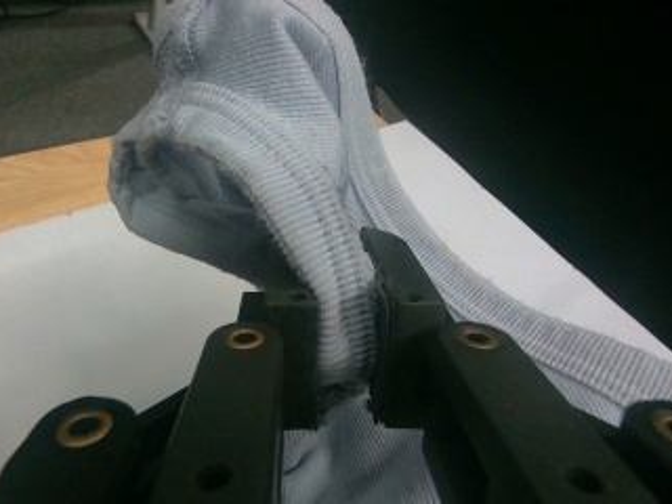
Measured point to point, pixel (x=616, y=164) and the ribbed cloth at pixel (x=267, y=135) are 81 cm apart.
The camera sees the ribbed cloth at pixel (x=267, y=135) at a depth of 9 cm.
Pixel (x=505, y=242) sits deeper in the scene than pixel (x=47, y=383), by 23 cm.
Looking at pixel (x=156, y=379) and pixel (x=616, y=164), what sits nearer the lens is pixel (x=156, y=379).
Pixel (x=505, y=242) and pixel (x=47, y=383) sit about 41 cm from each other.
Between pixel (x=36, y=124) and pixel (x=66, y=395), the more distant from the lens is pixel (x=36, y=124).
The camera is separated from pixel (x=303, y=408) by 8 cm.
